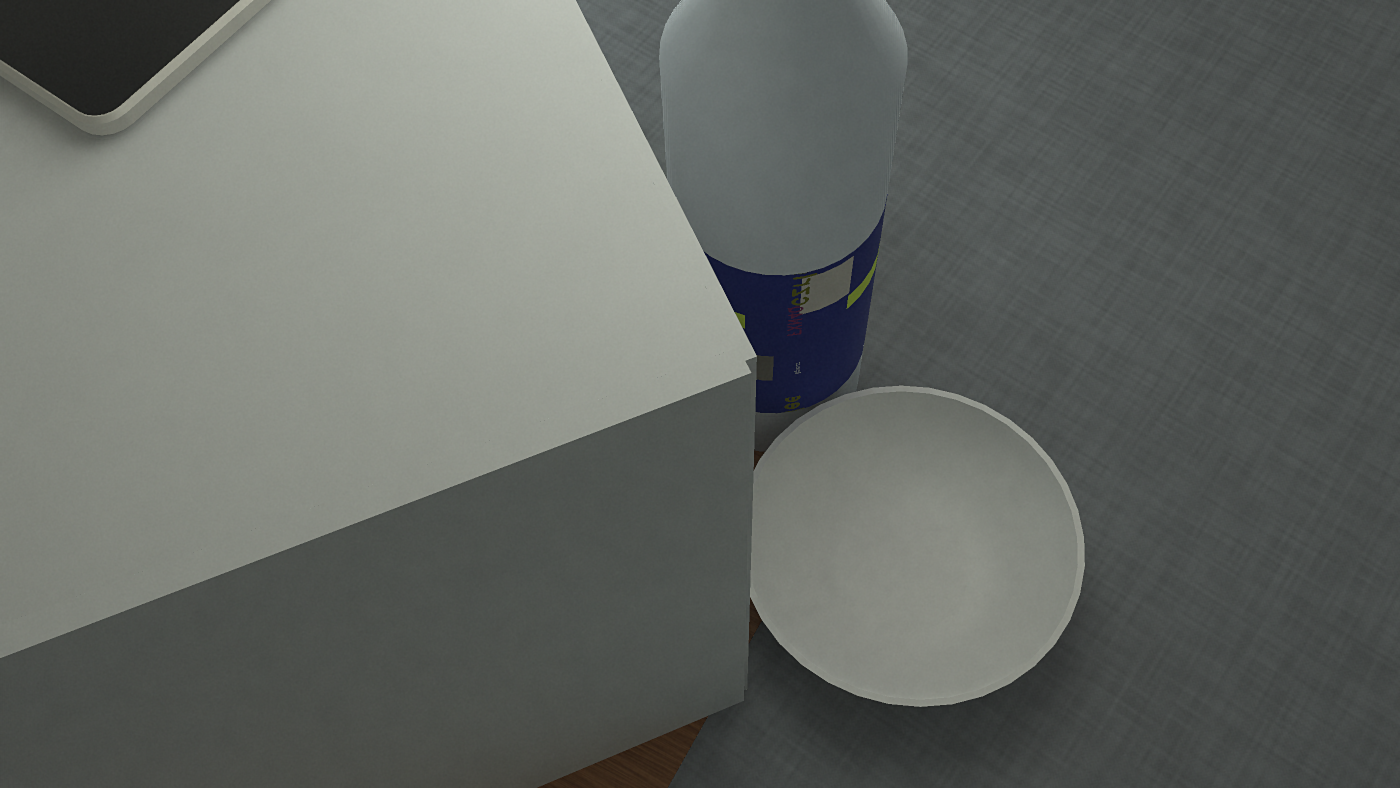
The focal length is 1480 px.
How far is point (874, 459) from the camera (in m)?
0.690
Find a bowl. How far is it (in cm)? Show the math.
Location: (913, 546)
Edge pixels: (913, 705), (922, 387)
Size in the image = √((922 - 913)² + (705 - 387)²) = 318 px
Real size ≈ 14.5 cm
Depth = focal length · real size / size in the image = 1480 · 14.5 / 318 = 67.5 cm
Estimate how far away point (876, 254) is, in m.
0.610
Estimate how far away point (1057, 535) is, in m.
0.652
